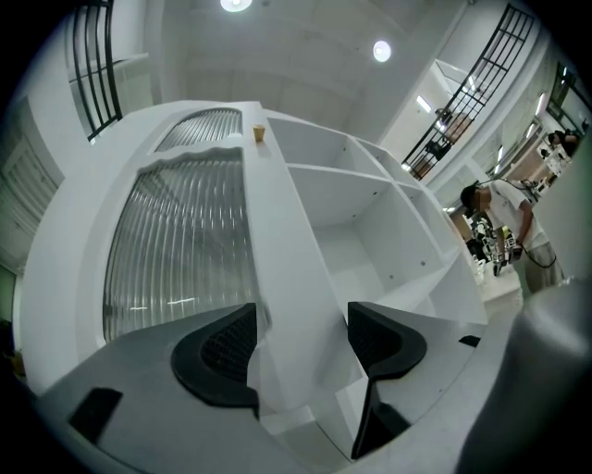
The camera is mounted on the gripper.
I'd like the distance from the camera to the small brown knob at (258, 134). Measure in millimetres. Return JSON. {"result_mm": 146}
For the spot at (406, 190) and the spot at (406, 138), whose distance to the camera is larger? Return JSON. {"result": "spot at (406, 138)"}
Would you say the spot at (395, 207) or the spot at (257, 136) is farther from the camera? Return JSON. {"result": "spot at (395, 207)"}
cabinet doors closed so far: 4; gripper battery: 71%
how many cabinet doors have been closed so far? 4 cabinet doors have been closed so far.
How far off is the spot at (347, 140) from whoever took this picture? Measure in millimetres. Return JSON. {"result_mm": 526}
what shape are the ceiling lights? the ceiling lights look round.
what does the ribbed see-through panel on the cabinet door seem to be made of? clear ribbed glass or plastic
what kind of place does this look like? a bright indoor room with white walls
